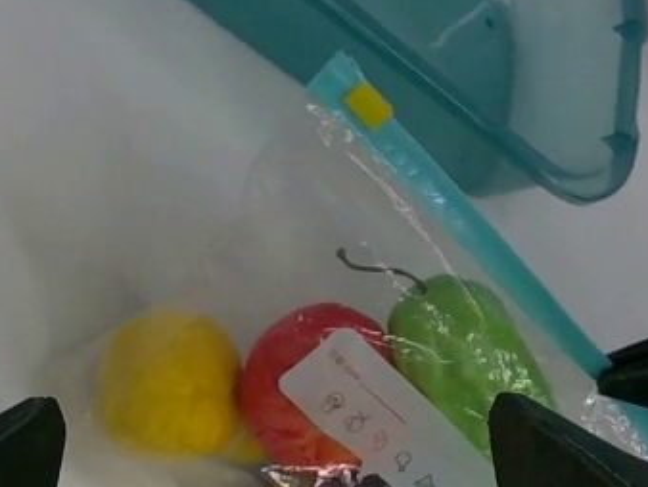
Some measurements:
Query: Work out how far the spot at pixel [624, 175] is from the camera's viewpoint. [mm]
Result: About 471 mm.
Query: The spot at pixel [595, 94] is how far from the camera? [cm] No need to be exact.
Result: The depth is 53 cm.
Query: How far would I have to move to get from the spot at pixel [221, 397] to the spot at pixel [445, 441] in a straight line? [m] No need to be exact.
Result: approx 0.09 m
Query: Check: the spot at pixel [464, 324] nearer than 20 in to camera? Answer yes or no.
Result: Yes.
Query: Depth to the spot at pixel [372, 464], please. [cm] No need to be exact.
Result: I'd say 28 cm.
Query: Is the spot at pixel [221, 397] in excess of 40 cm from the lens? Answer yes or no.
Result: No.
